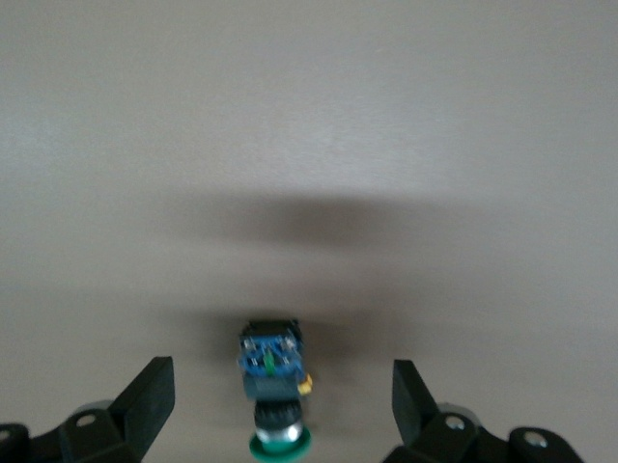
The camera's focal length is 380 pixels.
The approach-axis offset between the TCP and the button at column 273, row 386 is 4.5 cm.
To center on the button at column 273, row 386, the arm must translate left.
